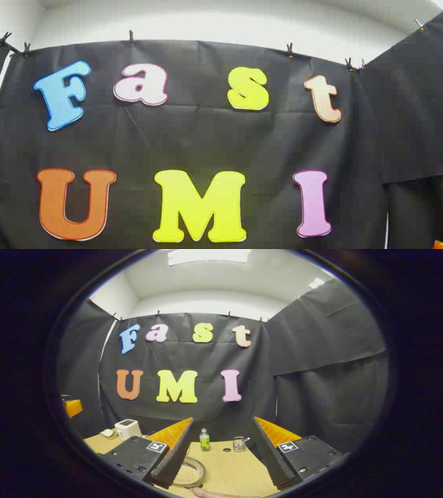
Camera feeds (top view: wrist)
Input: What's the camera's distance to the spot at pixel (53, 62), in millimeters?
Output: About 1002 mm.
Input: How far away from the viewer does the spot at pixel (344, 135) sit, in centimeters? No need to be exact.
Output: Depth: 108 cm.
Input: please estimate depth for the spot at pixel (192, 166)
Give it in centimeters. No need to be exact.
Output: Close to 93 cm.
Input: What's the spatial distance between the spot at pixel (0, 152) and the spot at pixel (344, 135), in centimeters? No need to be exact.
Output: Somewhere around 147 cm.
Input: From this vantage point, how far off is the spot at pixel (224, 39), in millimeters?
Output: Maybe 1486 mm.
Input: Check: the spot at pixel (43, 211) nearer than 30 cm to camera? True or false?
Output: False.
